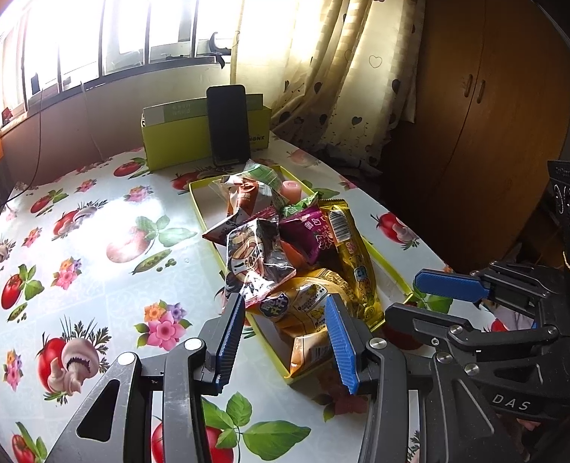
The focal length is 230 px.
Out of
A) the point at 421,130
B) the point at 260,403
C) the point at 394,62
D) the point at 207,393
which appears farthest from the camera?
the point at 421,130

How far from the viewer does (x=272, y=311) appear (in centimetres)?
16.0

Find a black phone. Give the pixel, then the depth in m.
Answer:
(228, 125), 0.395 m

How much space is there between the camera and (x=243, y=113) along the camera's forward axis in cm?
40.0

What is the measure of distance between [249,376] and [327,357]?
0.228 ft

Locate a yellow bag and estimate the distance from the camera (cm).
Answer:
[303,305], 16.7 cm

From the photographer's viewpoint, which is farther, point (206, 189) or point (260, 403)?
point (206, 189)

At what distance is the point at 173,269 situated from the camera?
23.4 cm

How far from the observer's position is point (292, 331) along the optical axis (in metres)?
0.159

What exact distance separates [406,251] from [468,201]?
668 mm

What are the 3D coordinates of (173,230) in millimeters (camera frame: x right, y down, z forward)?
(-148, -2, 280)

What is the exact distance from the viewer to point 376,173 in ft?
2.551

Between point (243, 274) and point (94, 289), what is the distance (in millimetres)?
190

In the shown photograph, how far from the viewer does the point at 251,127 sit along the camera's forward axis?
45.1 cm

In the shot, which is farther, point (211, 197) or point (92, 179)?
point (92, 179)

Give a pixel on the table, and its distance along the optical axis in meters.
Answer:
(97, 230), 0.260 meters

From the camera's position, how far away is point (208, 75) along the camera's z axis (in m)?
0.540

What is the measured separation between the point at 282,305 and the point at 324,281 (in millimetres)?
38

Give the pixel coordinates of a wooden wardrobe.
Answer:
(491, 121)

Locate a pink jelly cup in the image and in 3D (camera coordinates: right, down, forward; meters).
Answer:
[292, 188], at (0.010, -0.056, 0.301)

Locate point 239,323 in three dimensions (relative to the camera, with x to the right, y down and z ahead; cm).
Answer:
(-2.1, 4.3, 10.2)

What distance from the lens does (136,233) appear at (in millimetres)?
267

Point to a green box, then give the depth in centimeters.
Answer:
(179, 143), 39.2 centimeters
